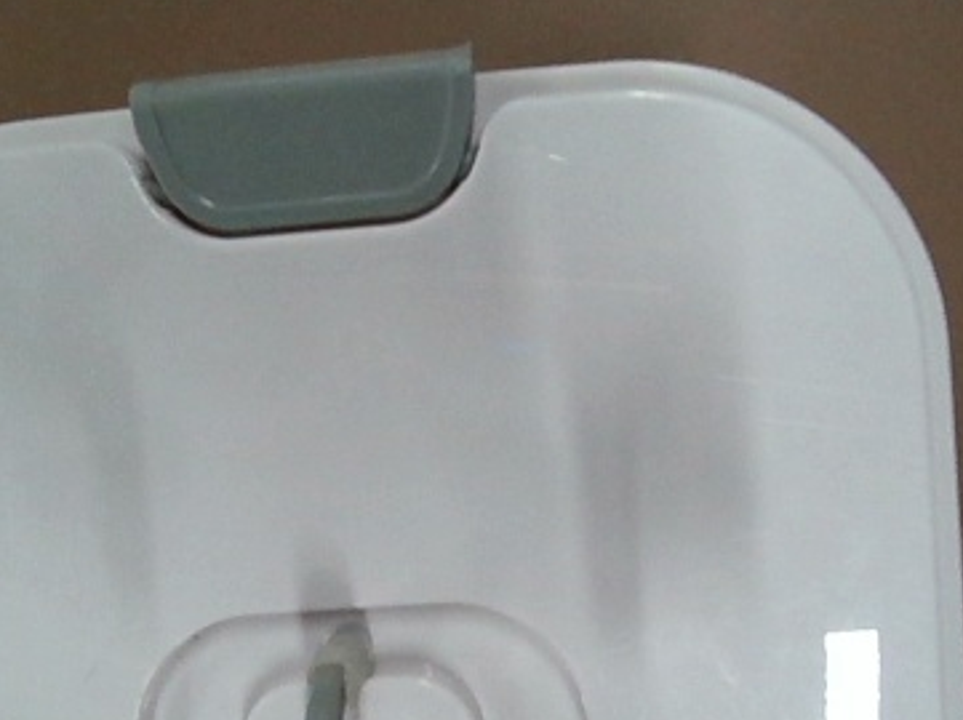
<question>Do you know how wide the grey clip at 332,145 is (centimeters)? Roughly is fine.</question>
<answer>3 cm</answer>
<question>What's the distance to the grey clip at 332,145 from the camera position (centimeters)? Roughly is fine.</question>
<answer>19 cm</answer>
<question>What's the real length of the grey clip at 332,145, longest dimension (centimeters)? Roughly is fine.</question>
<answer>6 cm</answer>
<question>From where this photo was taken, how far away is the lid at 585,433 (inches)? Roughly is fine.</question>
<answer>8 in</answer>
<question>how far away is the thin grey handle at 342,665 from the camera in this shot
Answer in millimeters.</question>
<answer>202 mm</answer>
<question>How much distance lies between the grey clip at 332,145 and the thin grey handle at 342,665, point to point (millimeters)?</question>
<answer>99 mm</answer>
